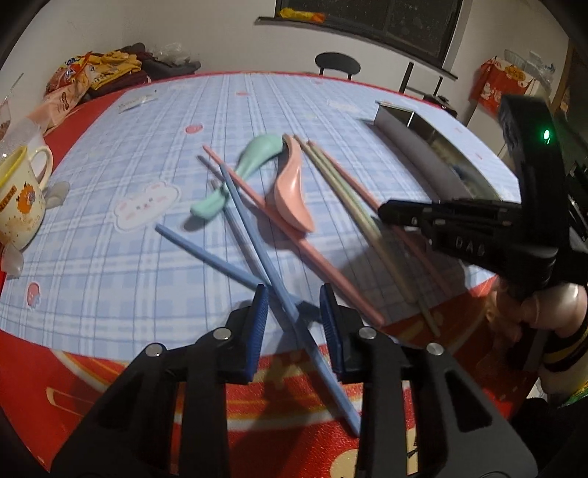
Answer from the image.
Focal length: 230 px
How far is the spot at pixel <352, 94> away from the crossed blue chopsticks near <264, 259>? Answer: The distance separating the spot at pixel <352, 94> and the crossed blue chopsticks near <264, 259> is roughly 48.5 centimeters.
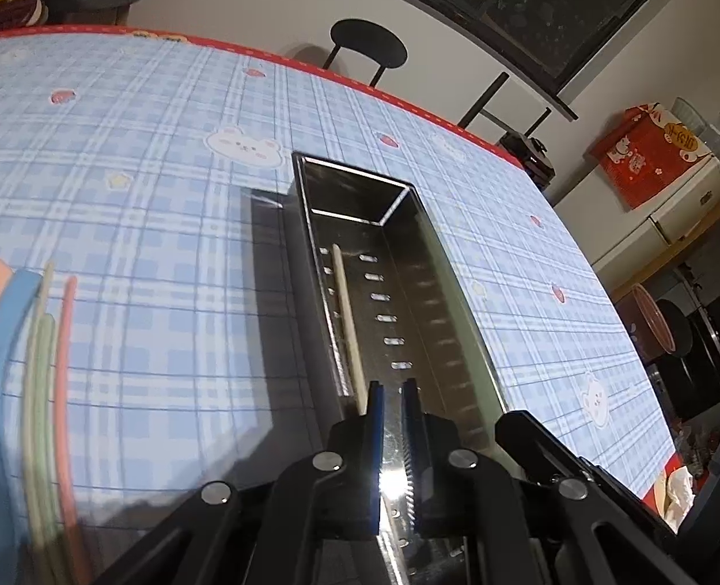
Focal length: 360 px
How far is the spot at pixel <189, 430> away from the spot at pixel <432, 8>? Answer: The distance separating the spot at pixel <189, 430> and the spot at pixel <432, 8> is roughly 134.4 centimeters.
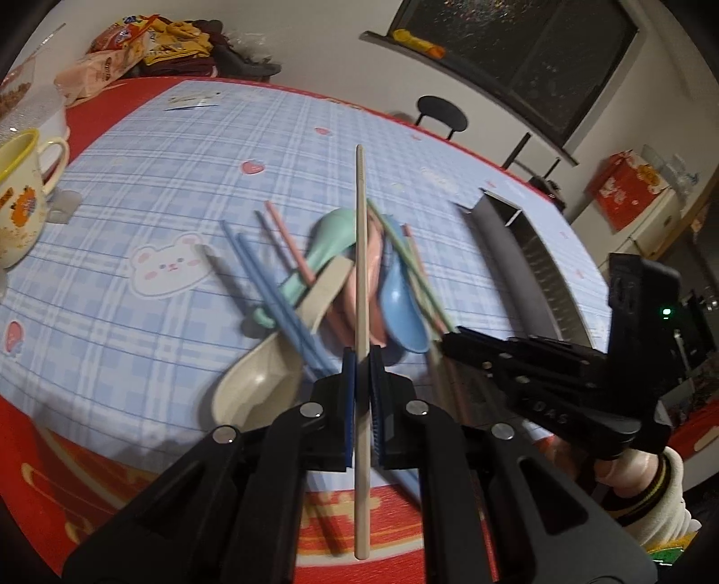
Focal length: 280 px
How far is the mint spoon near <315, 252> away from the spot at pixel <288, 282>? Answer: The distance separating the mint spoon near <315, 252> and the spot at pixel <288, 282> is roughly 3.3 centimeters.
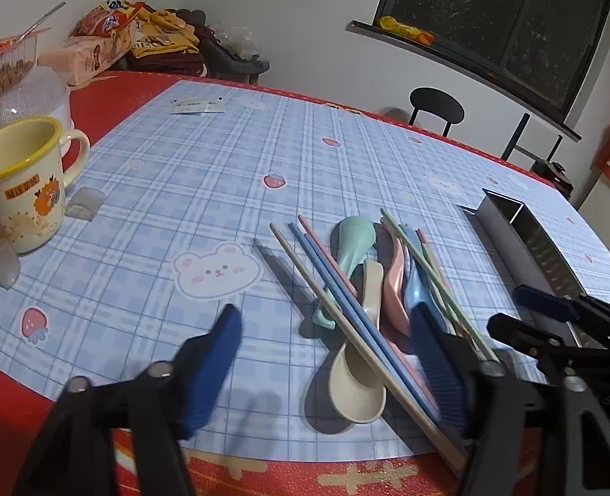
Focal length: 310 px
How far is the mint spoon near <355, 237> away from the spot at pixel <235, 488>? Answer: The distance separating the mint spoon near <355, 237> and the spot at pixel <235, 488> is roughly 21.4 centimeters.
